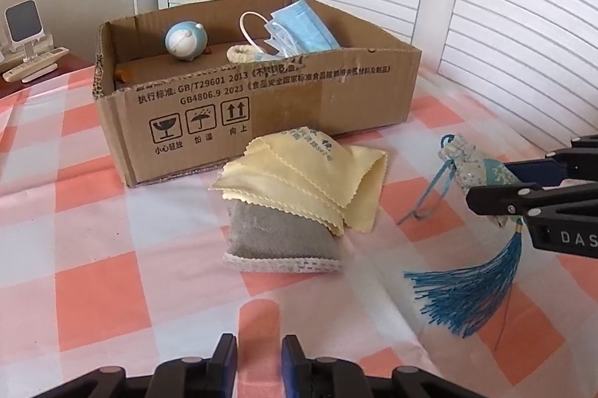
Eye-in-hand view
### Which side border of the image, left or right, has less space between it and the cardboard box at [177, 116]? Format: JSON
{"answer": "left"}

### To make the centring error on the cardboard box at [177, 116] worse, should the camera be rotated left or right? Format: JSON
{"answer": "right"}

